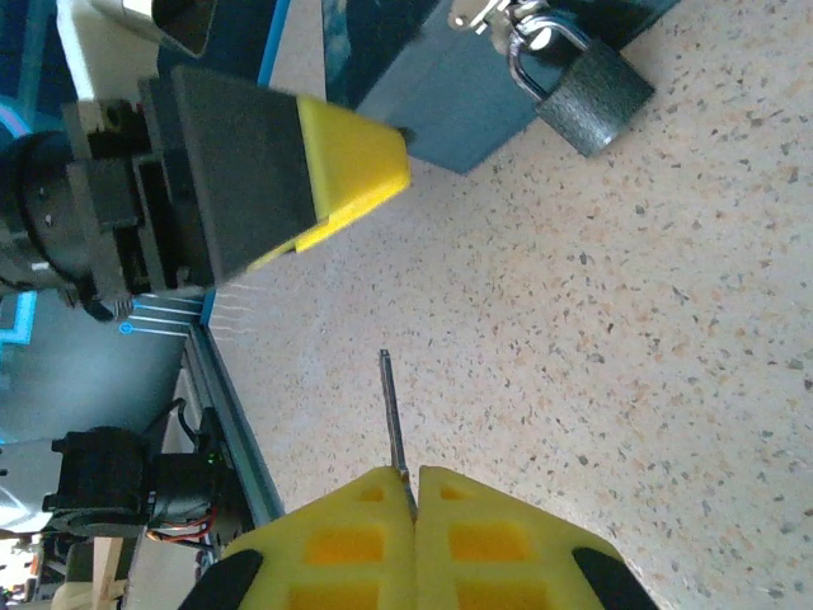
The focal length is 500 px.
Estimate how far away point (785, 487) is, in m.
0.13
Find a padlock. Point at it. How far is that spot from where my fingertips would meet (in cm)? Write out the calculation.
Where the fingertips would meet: pixel (415, 494), depth ~ 9.3 cm
Padlock: pixel (600, 92), depth ~ 16.3 cm
Ahead = object depth - fingertip depth = 16.3 - 9.3 = 7.0 cm
Right of the fingertips ~ 6.2 cm
Down from the fingertips ~ -10.7 cm
Total distance = sqrt(ahead**2 + right**2 + down**2) = sqrt(7.0**2 + 6.2**2 + (-10.7)**2) = 14.2 cm
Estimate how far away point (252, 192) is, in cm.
13.7
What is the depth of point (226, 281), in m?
0.14
